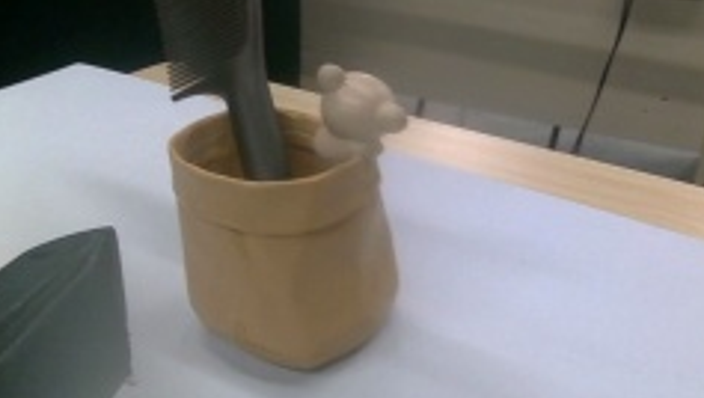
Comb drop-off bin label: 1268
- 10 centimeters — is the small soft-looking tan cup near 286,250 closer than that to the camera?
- no
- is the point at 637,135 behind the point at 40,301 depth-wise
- yes
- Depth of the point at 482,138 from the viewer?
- 47.1 centimeters
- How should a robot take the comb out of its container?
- Grip the comb and lift it straight up.
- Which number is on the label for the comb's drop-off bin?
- 1268
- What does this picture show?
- A tan pot-like container with a small bear figure on its rim holds a dark comb on a pale tabletop, with a dark green object at the left edge.
